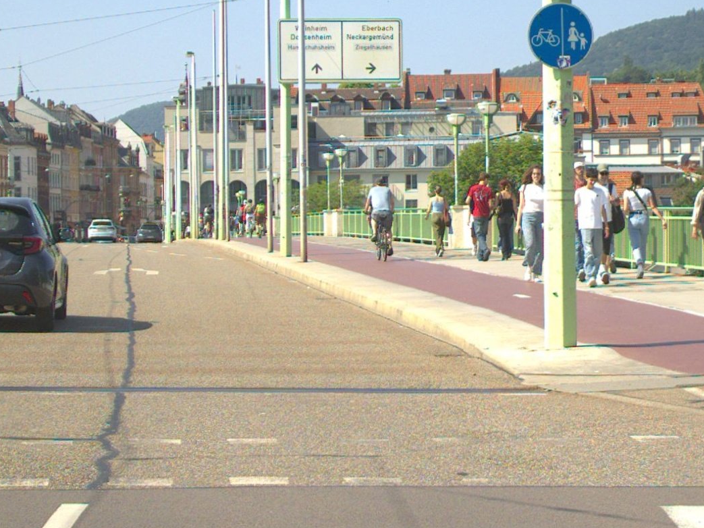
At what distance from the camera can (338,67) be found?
5657cm

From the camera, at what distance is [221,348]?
2158cm

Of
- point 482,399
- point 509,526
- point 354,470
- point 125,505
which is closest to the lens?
point 509,526

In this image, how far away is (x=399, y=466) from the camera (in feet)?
41.7

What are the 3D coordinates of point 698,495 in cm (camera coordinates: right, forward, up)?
(175, 1168, -117)

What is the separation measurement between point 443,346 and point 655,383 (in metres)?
4.41

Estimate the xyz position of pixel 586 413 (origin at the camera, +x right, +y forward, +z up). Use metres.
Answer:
(1.59, 15.71, -1.01)

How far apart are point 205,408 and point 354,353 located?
525cm

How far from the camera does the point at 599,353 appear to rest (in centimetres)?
2011

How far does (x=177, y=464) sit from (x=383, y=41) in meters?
44.3

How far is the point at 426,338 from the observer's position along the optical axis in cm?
2293

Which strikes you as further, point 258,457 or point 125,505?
point 258,457

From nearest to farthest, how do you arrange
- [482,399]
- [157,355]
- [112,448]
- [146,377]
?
[112,448] < [482,399] < [146,377] < [157,355]

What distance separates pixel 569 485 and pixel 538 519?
133 centimetres

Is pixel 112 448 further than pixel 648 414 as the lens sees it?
No

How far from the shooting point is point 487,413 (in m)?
15.6

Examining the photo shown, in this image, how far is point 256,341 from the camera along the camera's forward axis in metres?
22.6

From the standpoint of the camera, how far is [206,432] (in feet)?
47.0

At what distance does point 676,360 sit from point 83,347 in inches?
219

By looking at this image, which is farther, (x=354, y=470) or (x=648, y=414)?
(x=648, y=414)

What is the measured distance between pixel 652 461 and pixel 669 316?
1068 cm

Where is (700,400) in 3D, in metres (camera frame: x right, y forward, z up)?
(2.53, 16.73, -0.98)

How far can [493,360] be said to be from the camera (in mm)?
20230
